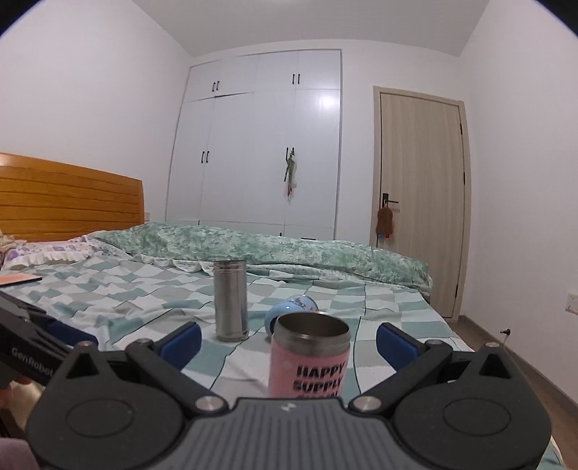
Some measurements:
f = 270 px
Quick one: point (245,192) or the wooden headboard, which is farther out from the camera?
Point (245,192)

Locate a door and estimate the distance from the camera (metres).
(419,203), 2.0 metres

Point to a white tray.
I don't see the white tray anywhere in the frame.

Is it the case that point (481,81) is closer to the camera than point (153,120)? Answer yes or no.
Yes

